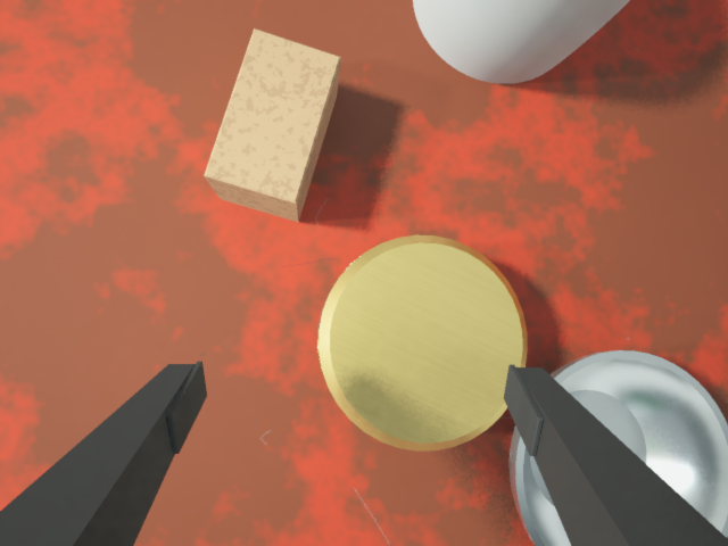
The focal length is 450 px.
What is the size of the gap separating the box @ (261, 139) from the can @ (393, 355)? 3 cm
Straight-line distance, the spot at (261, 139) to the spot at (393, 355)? 10 cm
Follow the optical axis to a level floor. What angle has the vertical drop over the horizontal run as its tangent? 80°
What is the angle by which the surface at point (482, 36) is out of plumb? 3°
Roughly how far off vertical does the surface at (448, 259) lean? 90°
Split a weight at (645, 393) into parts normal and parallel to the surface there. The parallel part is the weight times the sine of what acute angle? 49°
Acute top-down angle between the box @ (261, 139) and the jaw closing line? 75°
